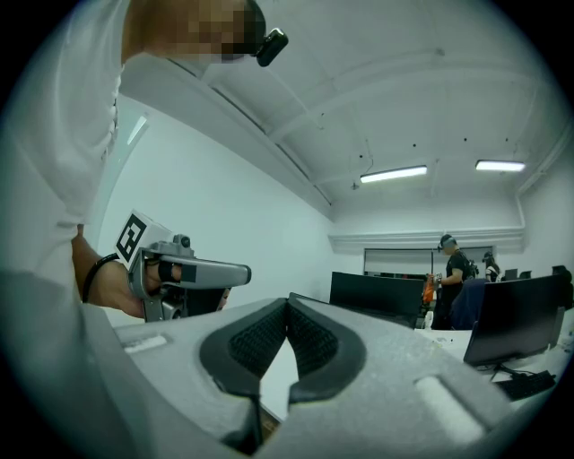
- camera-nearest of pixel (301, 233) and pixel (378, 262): Pixel (301, 233).
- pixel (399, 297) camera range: 2 ft.
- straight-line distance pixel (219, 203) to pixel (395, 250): 14 ft.
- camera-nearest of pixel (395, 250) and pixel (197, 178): Pixel (197, 178).
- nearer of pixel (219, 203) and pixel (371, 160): Pixel (219, 203).
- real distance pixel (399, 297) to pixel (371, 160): 9 ft.
